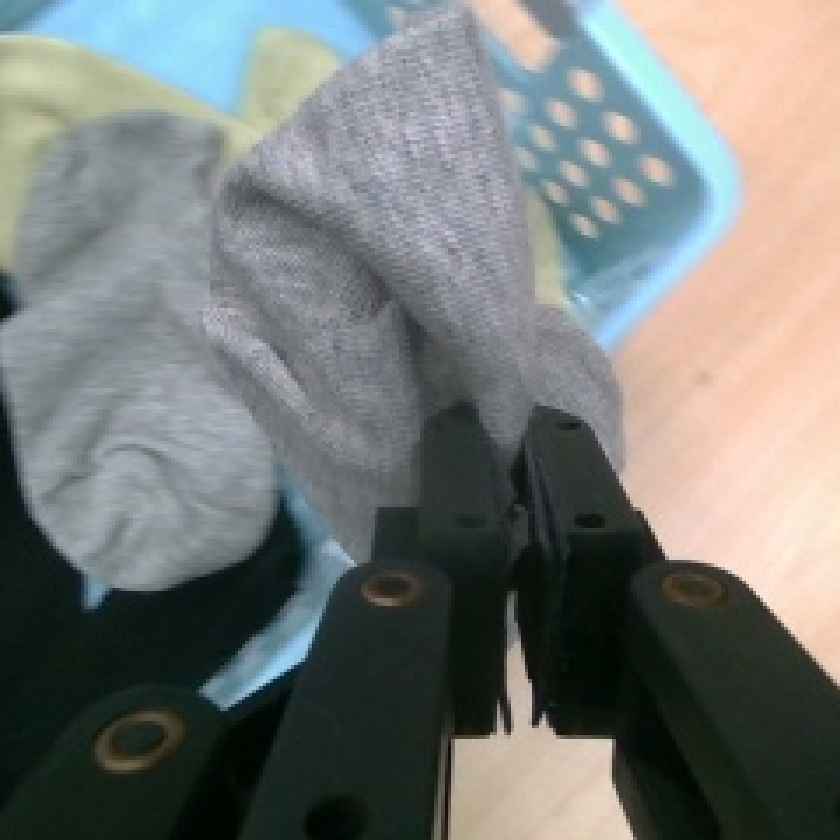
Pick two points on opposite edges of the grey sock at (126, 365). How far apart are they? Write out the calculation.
Actual span ~ 14.1 cm
Edge pixels: (86, 123), (163, 586)
Span in the image = sqrt((163 - 86)**2 + (586 - 123)**2) = 469 px
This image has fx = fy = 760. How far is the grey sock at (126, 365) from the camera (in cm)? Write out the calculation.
Depth = focal length * actual span / span in the image = 760 * 14.1 / 469 = 22.8 cm
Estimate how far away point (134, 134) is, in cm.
23.0
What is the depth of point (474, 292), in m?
0.097
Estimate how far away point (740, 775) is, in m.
0.050
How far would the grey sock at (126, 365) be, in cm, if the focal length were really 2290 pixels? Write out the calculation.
Depth = focal length * actual span / span in the image = 2290 * 14.1 / 469 = 68.8 cm
